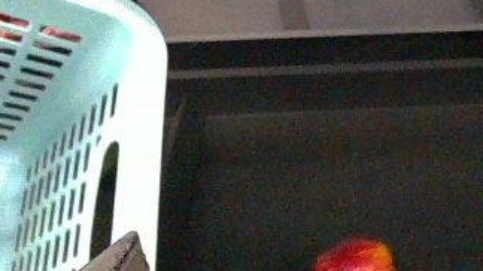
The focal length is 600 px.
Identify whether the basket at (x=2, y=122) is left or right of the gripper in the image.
Left, no doubt.
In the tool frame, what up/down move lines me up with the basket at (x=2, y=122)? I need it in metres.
The gripper should go 0.151 meters down.
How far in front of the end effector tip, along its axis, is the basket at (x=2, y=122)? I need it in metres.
0.292 meters or so.
